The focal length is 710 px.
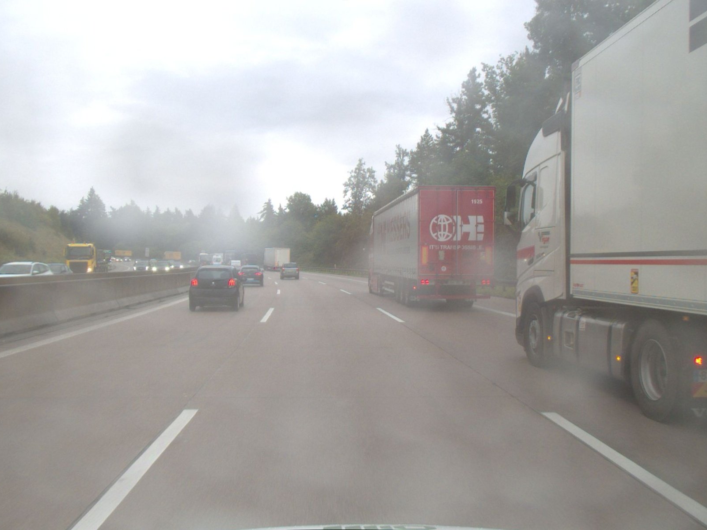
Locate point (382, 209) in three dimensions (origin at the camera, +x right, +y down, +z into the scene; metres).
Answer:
(0.90, -1.67, 22.46)

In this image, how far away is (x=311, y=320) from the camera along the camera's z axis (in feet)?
63.6

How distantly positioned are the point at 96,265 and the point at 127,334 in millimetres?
59158

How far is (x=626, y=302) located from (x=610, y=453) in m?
2.39

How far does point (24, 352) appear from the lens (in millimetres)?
12533

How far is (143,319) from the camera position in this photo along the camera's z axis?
19861mm

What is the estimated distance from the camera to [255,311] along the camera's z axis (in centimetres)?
2364

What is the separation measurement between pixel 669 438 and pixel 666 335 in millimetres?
1379

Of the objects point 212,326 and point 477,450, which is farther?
point 212,326

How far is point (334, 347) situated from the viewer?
13528 mm

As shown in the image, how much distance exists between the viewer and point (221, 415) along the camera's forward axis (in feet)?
23.8

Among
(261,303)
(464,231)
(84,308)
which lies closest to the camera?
(84,308)

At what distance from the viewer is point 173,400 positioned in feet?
26.5

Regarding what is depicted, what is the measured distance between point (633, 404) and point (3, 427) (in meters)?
5.80

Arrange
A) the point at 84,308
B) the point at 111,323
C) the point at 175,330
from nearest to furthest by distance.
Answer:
the point at 175,330 < the point at 111,323 < the point at 84,308

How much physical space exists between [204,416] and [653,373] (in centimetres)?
424

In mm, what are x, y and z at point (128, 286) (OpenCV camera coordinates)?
(-8055, 744, 25415)

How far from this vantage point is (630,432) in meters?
6.53

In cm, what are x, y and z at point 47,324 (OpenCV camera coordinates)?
(-729, 136, 1694)

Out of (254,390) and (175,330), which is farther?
(175,330)

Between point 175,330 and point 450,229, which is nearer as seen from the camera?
point 175,330

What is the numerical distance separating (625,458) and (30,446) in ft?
16.0

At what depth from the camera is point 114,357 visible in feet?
38.6
